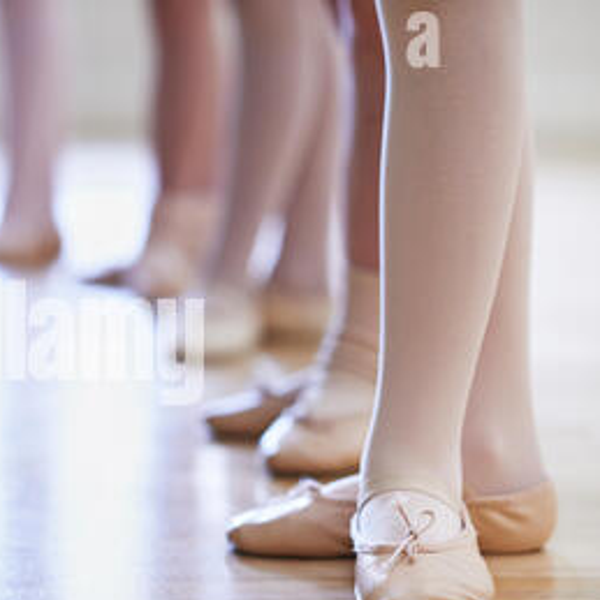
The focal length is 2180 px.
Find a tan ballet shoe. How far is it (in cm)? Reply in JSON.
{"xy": [341, 506], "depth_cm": 134.5}
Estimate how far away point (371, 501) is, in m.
1.286
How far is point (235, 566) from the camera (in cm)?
133.1
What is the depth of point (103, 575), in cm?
131.4
